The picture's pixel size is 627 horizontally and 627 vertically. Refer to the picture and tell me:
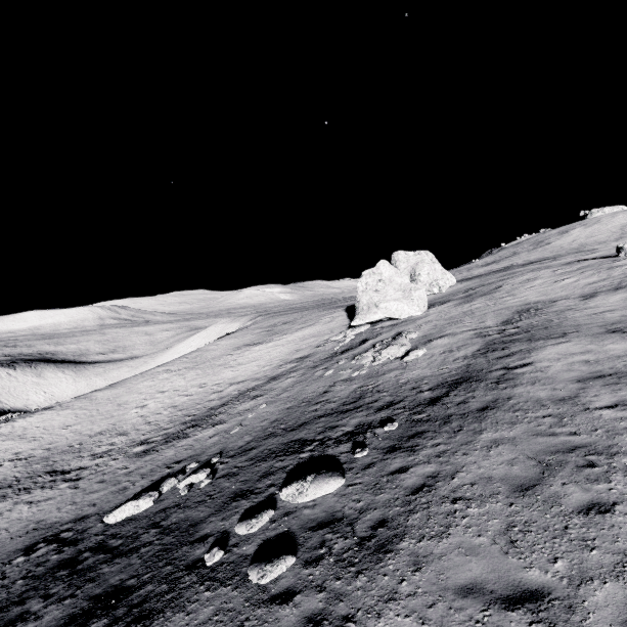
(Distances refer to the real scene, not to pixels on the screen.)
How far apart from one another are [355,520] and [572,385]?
7.94 meters

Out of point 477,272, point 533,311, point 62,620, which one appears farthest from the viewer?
point 477,272

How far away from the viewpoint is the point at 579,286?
22.3 m

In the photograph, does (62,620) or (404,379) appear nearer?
(62,620)

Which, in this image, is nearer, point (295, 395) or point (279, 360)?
point (295, 395)

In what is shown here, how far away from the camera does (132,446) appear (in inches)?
966

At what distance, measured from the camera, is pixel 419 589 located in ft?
17.9

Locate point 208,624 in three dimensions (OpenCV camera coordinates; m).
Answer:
(-2.04, 6.02, 6.31)

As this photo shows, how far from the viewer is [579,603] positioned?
455 centimetres

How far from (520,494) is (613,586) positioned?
2.12 m

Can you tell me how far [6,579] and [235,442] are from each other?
30.3ft

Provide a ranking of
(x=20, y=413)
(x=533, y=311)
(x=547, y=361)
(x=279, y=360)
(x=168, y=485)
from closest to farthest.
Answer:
(x=547, y=361) < (x=168, y=485) < (x=533, y=311) < (x=279, y=360) < (x=20, y=413)

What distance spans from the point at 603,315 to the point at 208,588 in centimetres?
1904

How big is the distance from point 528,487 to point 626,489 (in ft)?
5.06

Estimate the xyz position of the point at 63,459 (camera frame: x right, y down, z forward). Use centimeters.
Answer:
(-1996, 1173, 2590)

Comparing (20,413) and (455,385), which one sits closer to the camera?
(455,385)

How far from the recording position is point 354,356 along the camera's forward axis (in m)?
24.3

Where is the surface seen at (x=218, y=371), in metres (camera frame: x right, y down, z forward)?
(-11.17, 6.89, 38.20)

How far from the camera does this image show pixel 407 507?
24.5 ft

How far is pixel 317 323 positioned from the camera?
4564 cm

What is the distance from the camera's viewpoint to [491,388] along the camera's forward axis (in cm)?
1193

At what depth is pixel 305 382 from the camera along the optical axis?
76.7 feet

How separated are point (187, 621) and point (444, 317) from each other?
23.4 meters
